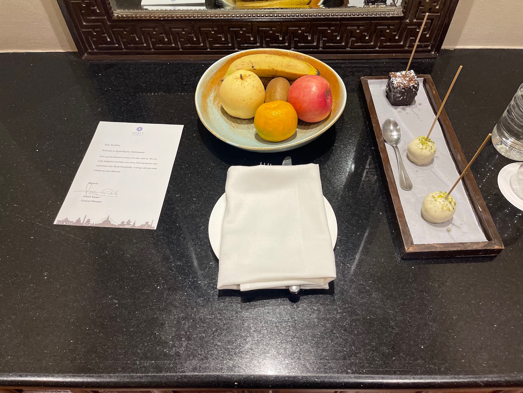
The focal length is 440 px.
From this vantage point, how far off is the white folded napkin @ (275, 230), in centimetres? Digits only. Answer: 62.0
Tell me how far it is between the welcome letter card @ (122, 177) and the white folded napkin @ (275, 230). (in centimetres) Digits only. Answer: 28.0
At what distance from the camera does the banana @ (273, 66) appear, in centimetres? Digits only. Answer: 76.1
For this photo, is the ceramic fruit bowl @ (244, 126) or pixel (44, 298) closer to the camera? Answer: pixel (44, 298)
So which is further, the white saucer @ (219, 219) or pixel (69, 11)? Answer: pixel (69, 11)
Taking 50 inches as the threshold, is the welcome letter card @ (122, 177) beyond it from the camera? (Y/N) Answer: N
